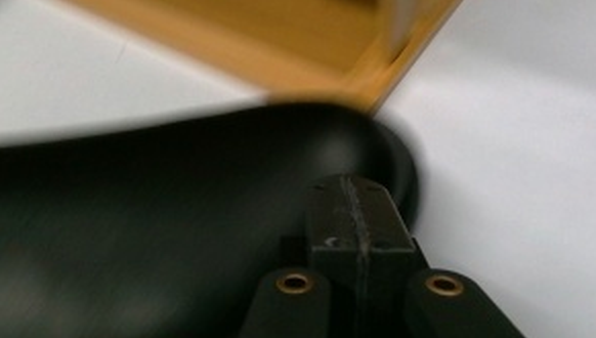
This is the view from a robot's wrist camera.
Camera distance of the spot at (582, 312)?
I'd say 0.145 metres.

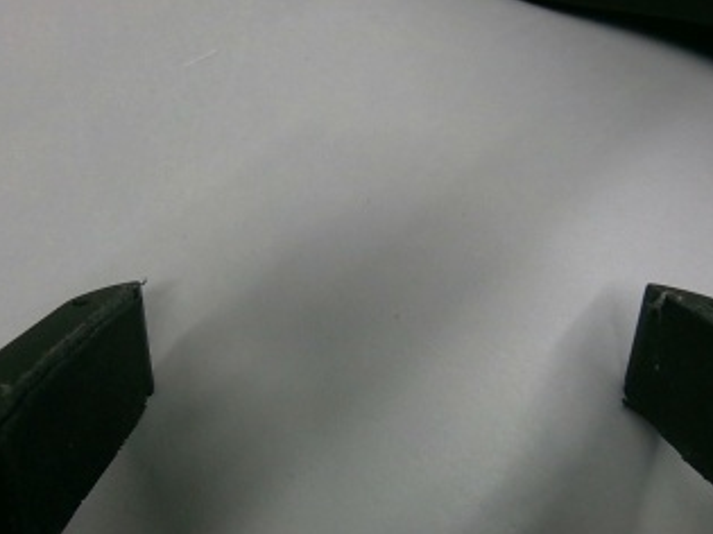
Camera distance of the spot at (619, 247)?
I'd say 0.116 metres.

